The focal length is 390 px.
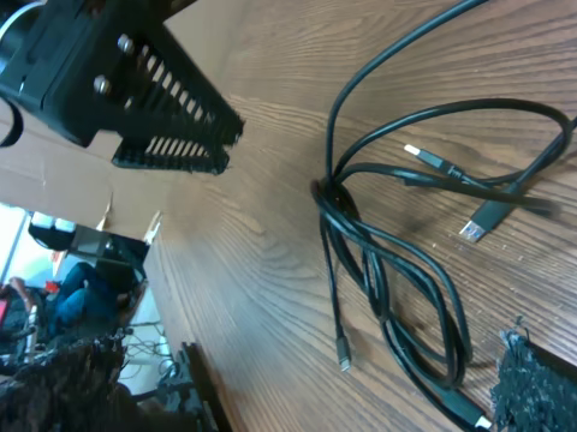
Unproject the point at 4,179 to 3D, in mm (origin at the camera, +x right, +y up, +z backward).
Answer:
(-534, 69, -766)

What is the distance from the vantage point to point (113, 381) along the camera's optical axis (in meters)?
0.096

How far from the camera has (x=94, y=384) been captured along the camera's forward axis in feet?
0.284

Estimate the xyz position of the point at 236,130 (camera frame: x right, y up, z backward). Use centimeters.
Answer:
(-2.6, 4.3, -19.8)

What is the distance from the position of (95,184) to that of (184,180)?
182 millimetres

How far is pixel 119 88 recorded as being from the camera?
17.6cm

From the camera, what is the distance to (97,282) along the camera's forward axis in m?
3.367

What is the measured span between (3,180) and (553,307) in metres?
0.891

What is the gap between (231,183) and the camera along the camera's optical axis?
2.099ft

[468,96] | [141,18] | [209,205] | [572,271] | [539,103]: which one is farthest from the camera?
[209,205]

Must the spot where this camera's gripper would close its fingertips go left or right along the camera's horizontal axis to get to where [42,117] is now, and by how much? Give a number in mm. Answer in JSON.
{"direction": "left", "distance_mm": 112}

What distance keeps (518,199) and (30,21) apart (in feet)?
0.916

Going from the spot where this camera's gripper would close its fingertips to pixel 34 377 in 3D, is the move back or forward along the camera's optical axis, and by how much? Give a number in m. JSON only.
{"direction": "back", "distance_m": 0.023}

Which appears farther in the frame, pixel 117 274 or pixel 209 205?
pixel 117 274

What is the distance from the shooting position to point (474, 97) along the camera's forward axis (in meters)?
0.293

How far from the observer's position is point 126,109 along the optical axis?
6.93 inches

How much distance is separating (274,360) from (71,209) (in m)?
0.635

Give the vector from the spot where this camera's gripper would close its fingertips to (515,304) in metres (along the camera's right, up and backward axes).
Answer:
(0.131, -0.019, -0.132)

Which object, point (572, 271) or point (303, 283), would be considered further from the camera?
point (303, 283)

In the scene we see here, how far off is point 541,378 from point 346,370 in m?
0.263

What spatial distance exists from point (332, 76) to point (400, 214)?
0.767 feet

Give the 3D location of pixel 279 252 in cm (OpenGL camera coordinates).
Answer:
(-1.0, -4.3, -45.8)

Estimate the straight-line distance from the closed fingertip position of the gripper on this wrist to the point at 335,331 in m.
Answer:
0.252

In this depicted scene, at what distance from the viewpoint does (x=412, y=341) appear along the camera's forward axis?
26.8 centimetres

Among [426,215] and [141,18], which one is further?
[426,215]

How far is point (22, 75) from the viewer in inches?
6.77

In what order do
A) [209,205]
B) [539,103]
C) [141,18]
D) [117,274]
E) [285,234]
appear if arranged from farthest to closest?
[117,274] > [209,205] > [285,234] > [539,103] > [141,18]
